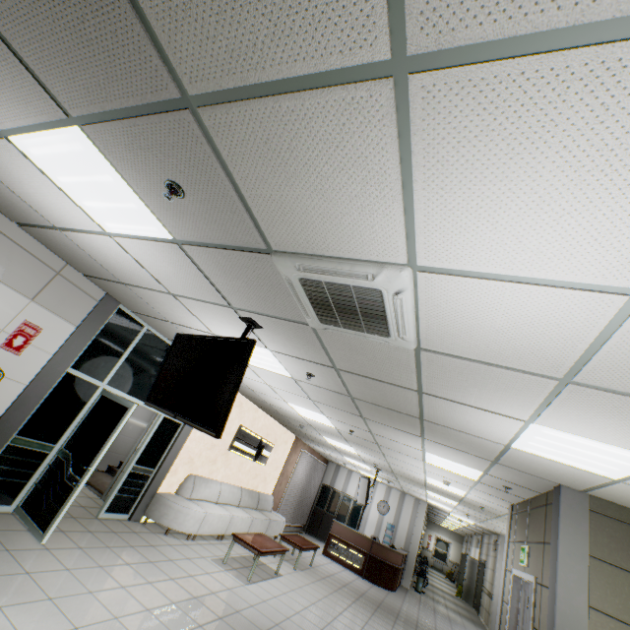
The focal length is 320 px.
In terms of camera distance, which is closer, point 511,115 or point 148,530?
point 511,115

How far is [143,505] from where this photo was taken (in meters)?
6.56

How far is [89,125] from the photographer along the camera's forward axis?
1.91 metres

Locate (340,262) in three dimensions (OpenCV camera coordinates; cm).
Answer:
(16, -34, 204)

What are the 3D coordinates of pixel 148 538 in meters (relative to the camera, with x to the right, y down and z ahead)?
(-3.13, 4.20, 5.90)

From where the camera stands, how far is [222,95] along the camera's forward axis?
141 cm

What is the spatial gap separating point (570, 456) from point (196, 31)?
4.49 m

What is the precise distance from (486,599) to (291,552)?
32.8ft

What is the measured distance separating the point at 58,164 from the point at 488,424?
4.62 metres

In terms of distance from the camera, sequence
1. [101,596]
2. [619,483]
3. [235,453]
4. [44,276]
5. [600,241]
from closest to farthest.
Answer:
[600,241] → [619,483] → [101,596] → [44,276] → [235,453]

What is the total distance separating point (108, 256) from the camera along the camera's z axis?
370cm

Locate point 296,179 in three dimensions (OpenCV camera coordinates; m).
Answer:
(-0.09, -0.70, 1.62)

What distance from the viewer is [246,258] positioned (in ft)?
8.16

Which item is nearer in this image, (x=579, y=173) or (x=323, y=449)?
(x=579, y=173)

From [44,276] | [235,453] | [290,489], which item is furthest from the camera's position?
[290,489]

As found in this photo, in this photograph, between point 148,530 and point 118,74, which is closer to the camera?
point 118,74

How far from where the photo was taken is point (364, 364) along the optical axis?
338 centimetres

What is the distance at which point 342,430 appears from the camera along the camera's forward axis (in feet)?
24.1

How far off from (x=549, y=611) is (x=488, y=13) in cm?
564

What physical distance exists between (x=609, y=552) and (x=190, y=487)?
7485 mm

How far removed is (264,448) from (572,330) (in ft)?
33.5

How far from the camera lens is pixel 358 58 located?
1.08m

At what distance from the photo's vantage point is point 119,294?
4.98 m
